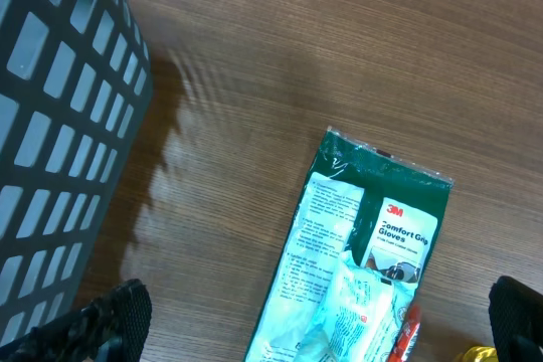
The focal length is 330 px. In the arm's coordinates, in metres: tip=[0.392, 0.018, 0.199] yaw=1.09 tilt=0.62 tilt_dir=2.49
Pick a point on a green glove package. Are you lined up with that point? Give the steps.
Green glove package: pixel (370, 212)
Going straight down, the gripper lands at: (292, 252)
Offset right in the picture ≈ 0.071 m
Offset up in the picture ≈ 0.036 m
Picture right, in the arm's axes = (cos(yaw), sin(yaw)) = (cos(1.09), sin(1.09)) = (0.462, 0.887)
Picture up, in the arm's axes = (-sin(yaw), cos(yaw)) = (-0.887, 0.462)
Move = offset right × picture right + offset up × picture up = 0.071 × (0.462, 0.887) + 0.036 × (-0.887, 0.462) = (0.001, 0.080) m
Goal = tip + move = (0.392, 0.018) + (0.001, 0.080) = (0.393, 0.098) m
Length of the move = √(0.001² + 0.080²) = 0.080 m
Lined up (within 0.02 m)? 0.080 ≥ 0.02, so no
